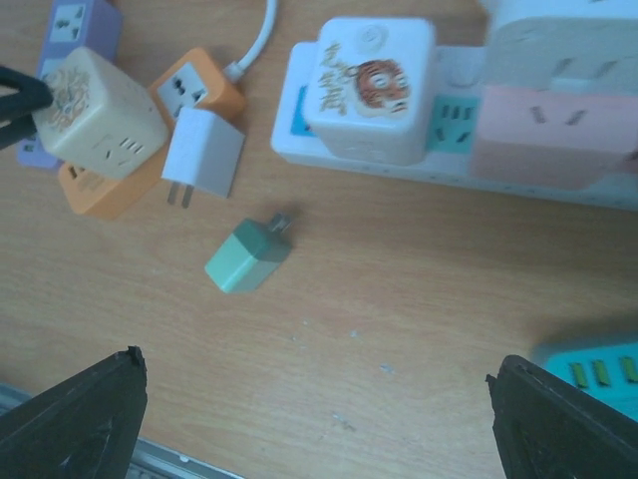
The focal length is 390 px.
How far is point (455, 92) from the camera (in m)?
0.227
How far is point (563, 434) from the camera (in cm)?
6.9
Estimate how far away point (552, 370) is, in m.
0.195
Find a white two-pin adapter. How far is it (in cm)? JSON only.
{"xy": [205, 154], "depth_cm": 26.0}
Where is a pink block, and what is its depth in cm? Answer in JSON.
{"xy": [547, 129], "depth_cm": 15.6}
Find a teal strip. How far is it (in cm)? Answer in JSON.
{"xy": [599, 369], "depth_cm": 18.9}
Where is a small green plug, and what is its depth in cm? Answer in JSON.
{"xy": [246, 257], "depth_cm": 24.2}
